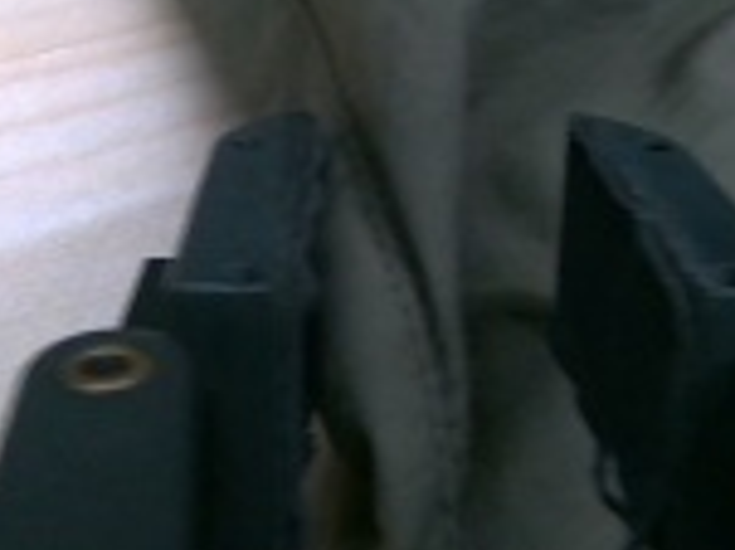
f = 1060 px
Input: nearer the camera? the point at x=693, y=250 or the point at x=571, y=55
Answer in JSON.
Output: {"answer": "point at x=693, y=250"}
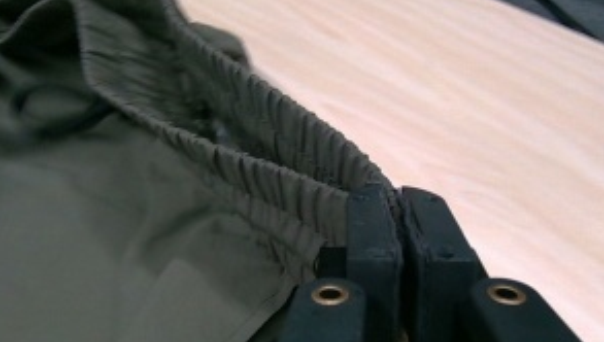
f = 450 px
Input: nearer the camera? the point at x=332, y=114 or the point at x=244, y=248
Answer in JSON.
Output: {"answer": "point at x=244, y=248"}
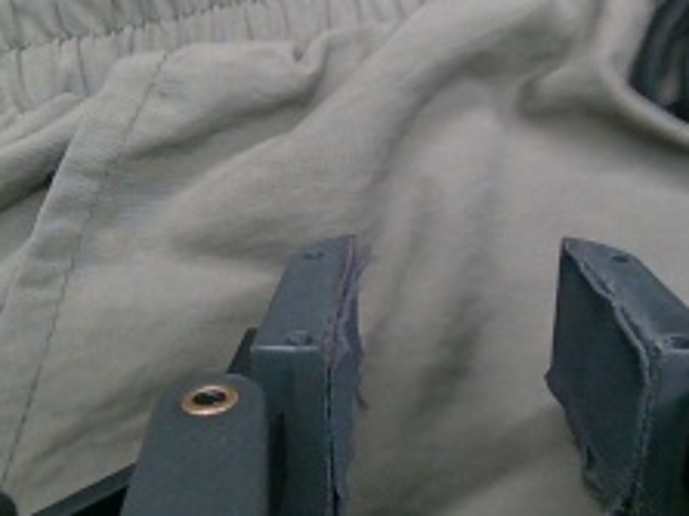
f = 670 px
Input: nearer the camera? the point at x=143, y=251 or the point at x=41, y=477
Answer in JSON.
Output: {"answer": "point at x=41, y=477"}
